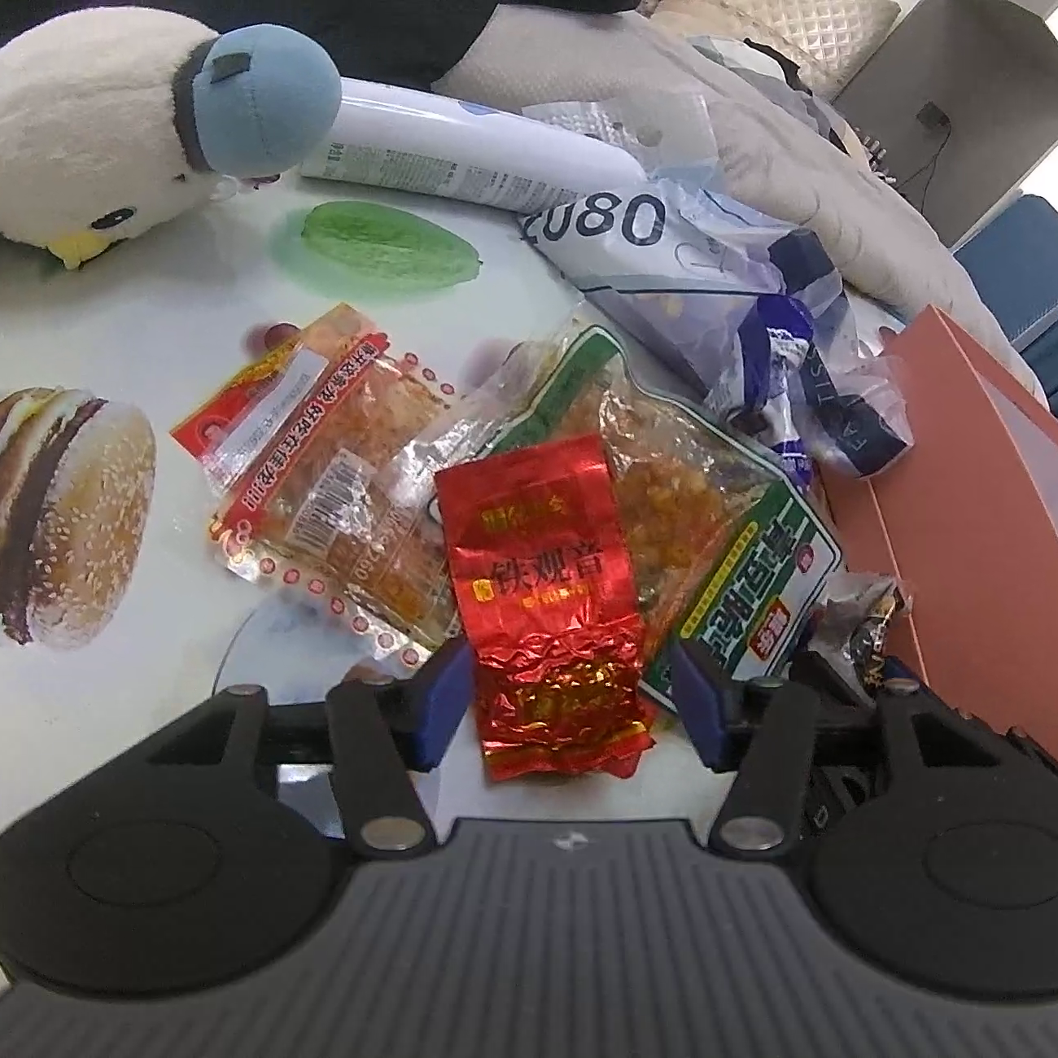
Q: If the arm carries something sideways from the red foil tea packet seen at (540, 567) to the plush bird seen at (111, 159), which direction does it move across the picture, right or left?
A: left
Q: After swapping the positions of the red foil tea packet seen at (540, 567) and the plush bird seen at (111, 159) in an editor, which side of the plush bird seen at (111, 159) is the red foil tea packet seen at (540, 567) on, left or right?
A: left
